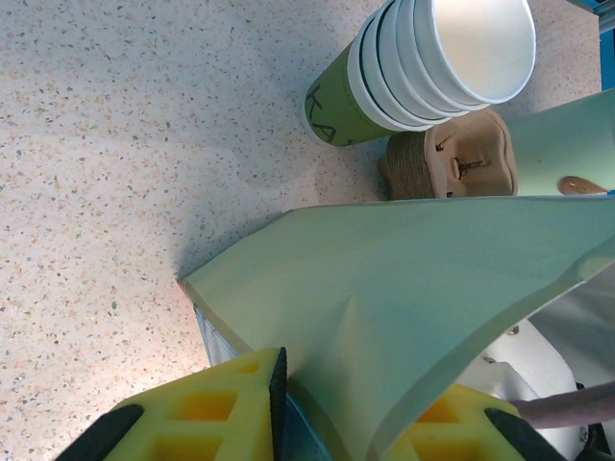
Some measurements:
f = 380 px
Between pixel (394,120) and pixel (236,182), the nearer to the camera turns out to be pixel (394,120).
The range from the camera to pixel (64,407) is twenty-five centimetres.
The nearer to the camera, of pixel (313,270) and pixel (119,343), is pixel (313,270).
The camera sees pixel (65,385) at a depth of twenty-five centimetres.
As far as I can tell, pixel (218,205) is thirty-one centimetres from the camera.
